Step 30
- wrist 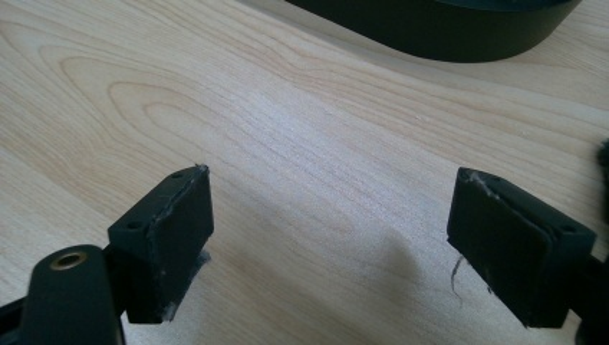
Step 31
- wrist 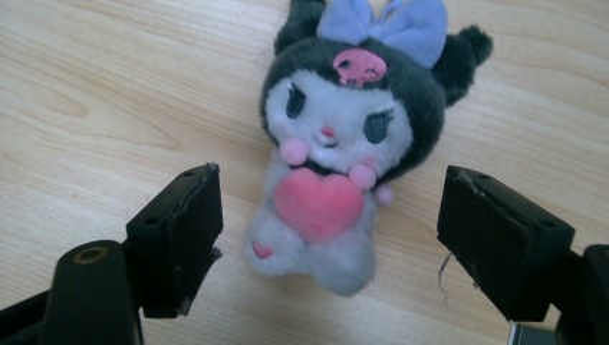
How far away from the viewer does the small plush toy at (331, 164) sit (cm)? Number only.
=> 11.3
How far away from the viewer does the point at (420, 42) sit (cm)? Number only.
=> 11.6
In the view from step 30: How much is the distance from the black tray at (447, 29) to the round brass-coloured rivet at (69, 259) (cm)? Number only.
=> 15.9
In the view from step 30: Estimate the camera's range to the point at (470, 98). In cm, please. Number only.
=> 14.7
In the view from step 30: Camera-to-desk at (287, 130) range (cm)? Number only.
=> 13.6
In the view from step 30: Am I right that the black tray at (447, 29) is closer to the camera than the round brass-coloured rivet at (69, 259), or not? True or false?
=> false
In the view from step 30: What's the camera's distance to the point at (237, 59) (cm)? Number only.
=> 15.2
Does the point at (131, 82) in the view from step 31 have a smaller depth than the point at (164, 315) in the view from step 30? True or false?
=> false
